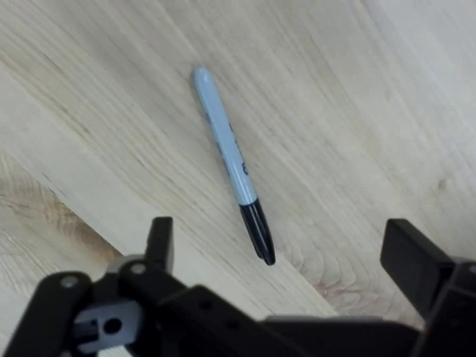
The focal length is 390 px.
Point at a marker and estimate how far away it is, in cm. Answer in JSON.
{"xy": [210, 99], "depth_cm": 22.3}
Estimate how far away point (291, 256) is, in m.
0.275
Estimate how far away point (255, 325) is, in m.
0.085
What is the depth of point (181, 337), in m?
0.091
